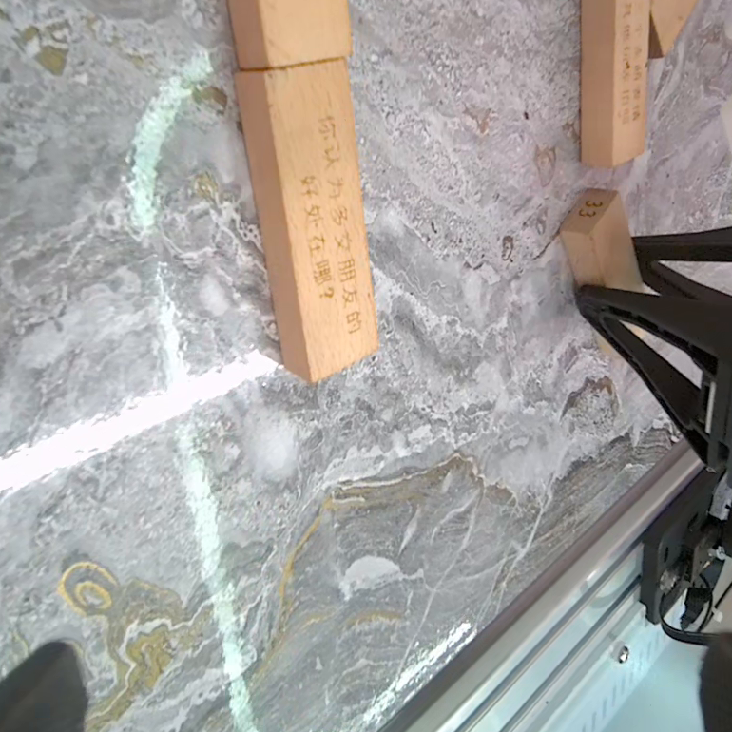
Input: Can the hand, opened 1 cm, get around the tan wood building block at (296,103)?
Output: No
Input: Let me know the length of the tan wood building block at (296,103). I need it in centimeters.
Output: 7.3 cm
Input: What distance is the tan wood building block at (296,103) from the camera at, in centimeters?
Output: 14.9 cm
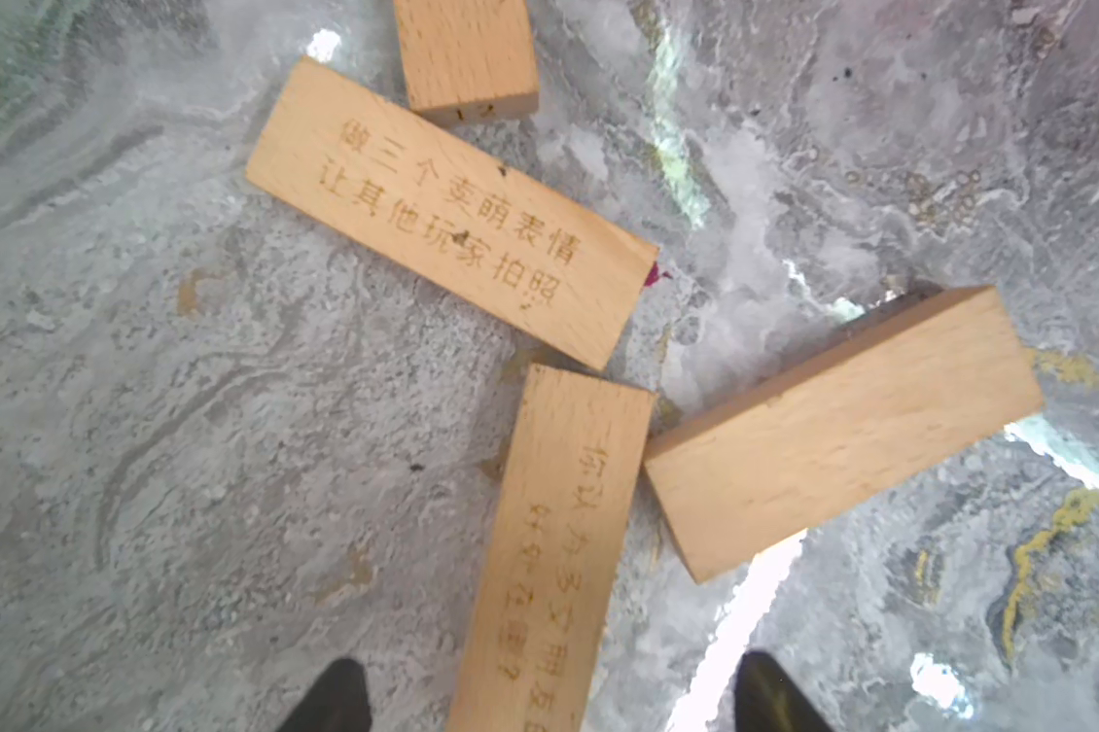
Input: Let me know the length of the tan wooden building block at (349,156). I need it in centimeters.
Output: 7.4 cm
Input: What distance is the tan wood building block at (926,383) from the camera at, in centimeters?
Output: 12.5 cm
